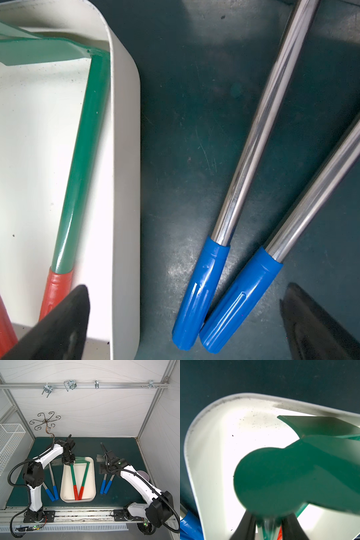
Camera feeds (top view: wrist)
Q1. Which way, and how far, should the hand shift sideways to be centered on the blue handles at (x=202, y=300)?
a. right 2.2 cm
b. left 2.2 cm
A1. a

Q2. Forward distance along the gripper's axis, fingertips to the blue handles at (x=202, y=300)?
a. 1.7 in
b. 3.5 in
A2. b

